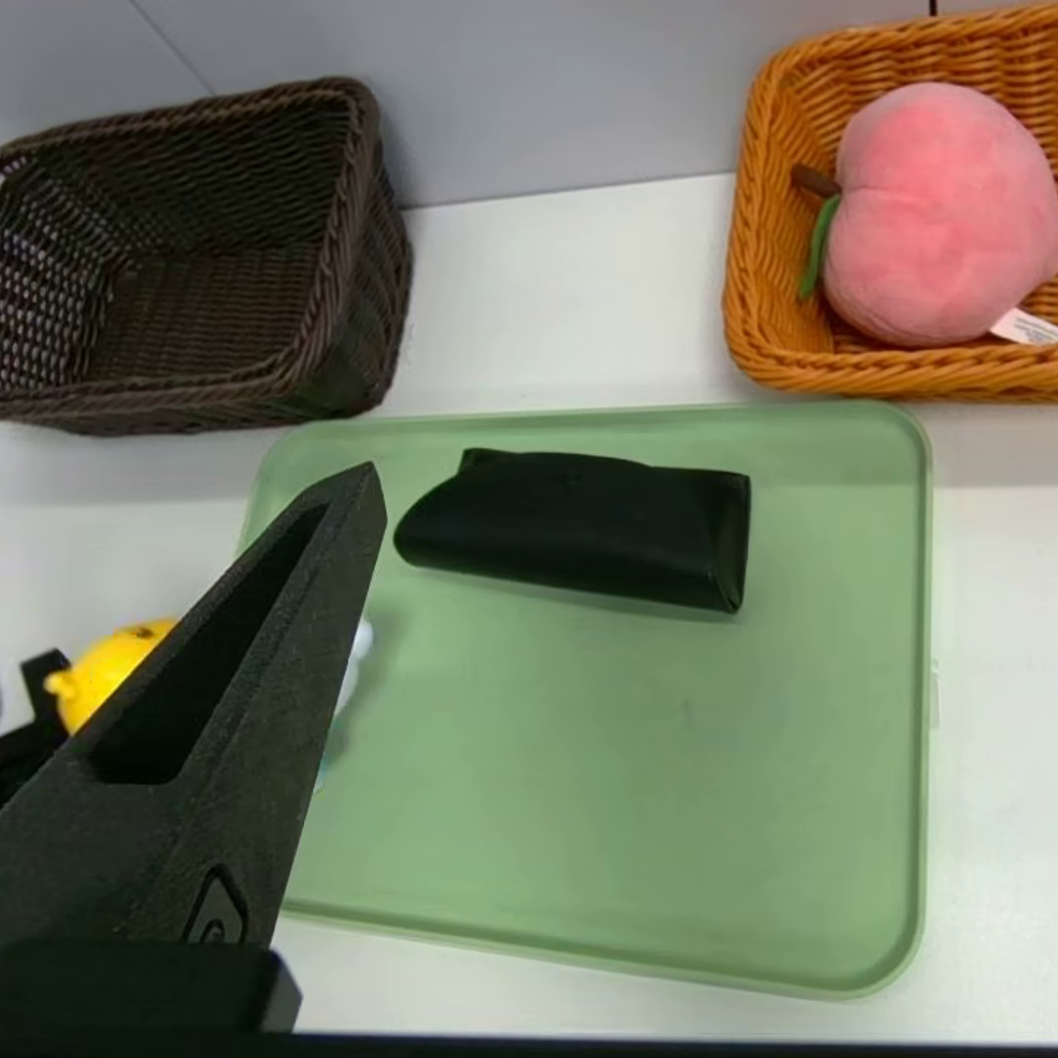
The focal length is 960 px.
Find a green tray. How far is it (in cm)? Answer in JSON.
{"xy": [617, 795], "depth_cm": 43.8}
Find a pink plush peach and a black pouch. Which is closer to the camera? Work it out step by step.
Pink plush peach: pixel (944, 247), depth: about 40.2 cm
Black pouch: pixel (591, 523), depth: about 45.0 cm
Comparison: 40.2 < 45.0
Answer: pink plush peach
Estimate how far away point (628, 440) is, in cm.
51.0
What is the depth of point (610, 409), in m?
0.51
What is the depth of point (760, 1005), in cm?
38.9
